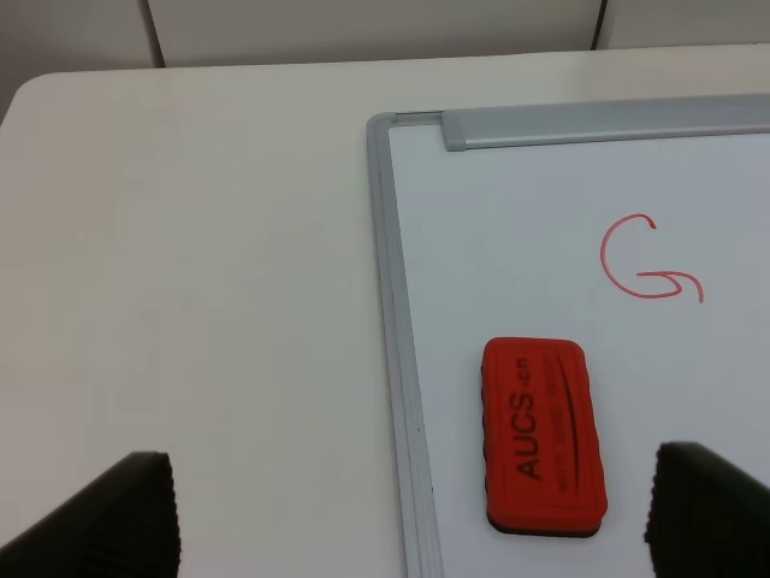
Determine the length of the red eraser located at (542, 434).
I'd put the red eraser located at (542, 434) at 109 mm.
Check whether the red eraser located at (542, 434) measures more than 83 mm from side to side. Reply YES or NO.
NO
